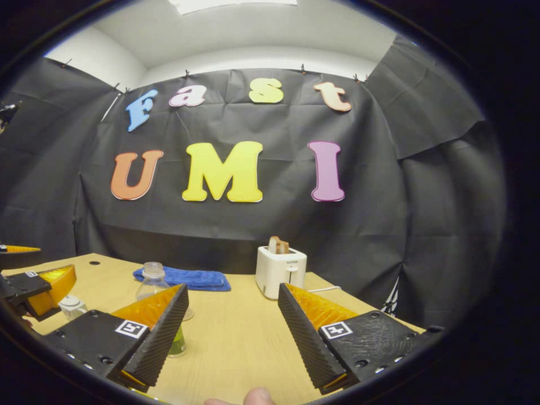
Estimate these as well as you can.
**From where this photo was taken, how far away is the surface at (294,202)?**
It's about 74 cm away.

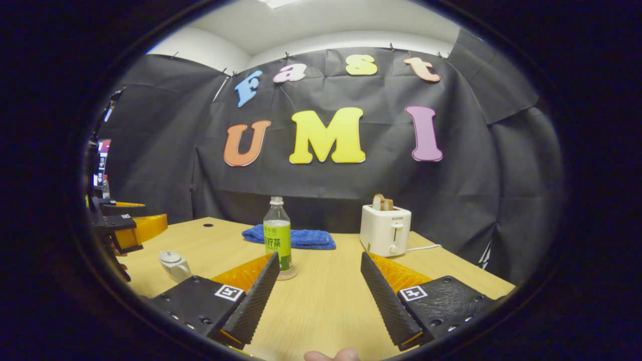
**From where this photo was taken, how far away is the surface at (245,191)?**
It's about 81 cm away.

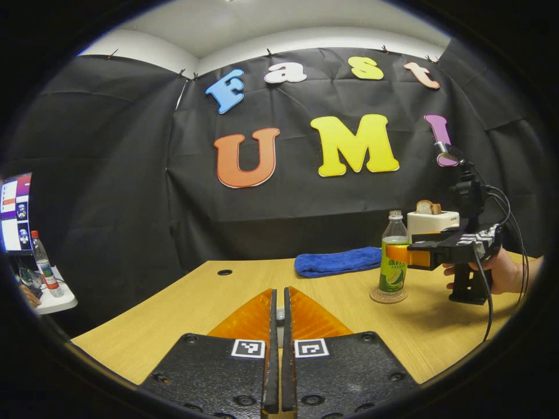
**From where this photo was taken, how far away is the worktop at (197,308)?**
It's about 35 cm away.

